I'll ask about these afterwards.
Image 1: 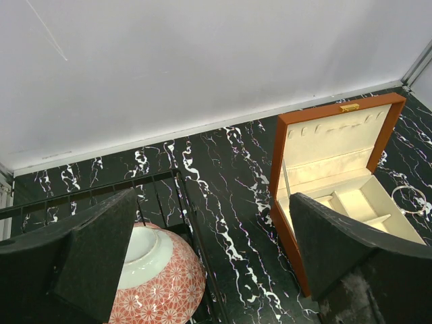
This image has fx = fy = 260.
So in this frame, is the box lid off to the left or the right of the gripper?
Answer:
Right
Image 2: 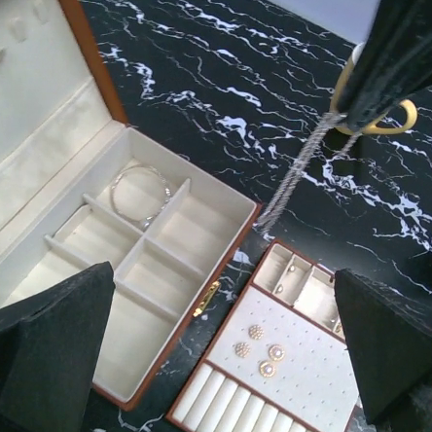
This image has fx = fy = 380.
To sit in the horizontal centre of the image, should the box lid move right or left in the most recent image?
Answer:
Right
